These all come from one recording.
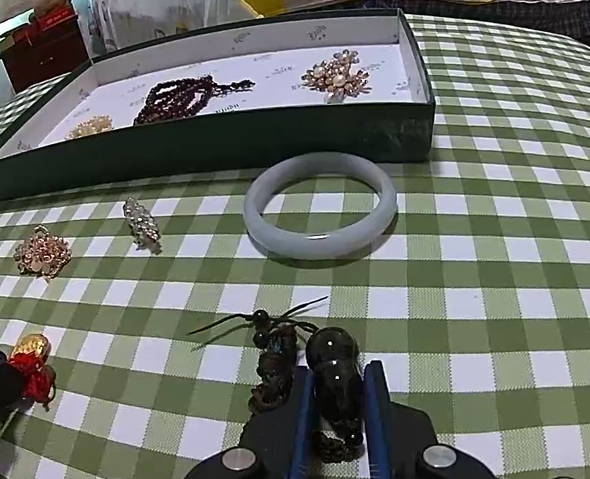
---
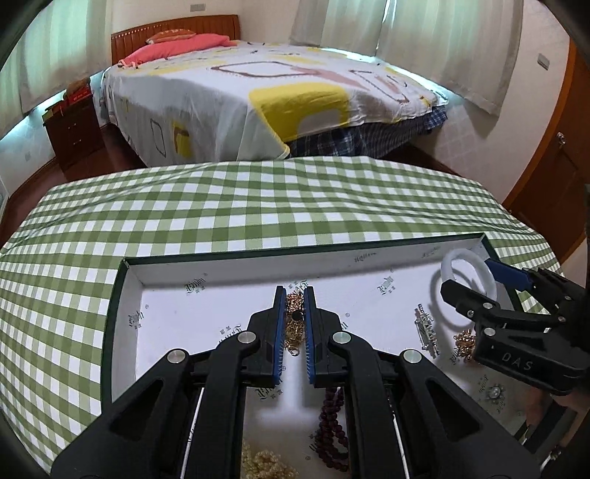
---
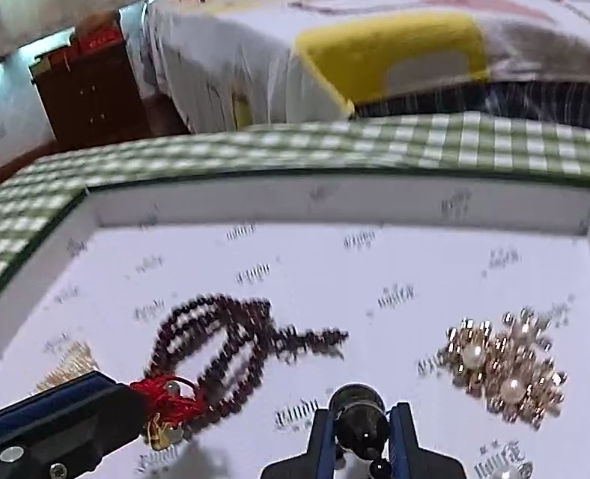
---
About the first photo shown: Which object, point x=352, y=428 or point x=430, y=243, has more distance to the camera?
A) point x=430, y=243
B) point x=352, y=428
A) point x=430, y=243

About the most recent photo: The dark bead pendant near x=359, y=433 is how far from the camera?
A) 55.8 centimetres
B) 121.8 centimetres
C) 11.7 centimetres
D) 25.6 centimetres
C) 11.7 centimetres

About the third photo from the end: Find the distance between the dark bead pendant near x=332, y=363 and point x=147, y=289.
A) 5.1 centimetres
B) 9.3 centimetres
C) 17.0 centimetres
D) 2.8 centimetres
B) 9.3 centimetres

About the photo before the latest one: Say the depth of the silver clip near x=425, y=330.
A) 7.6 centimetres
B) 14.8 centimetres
B) 14.8 centimetres

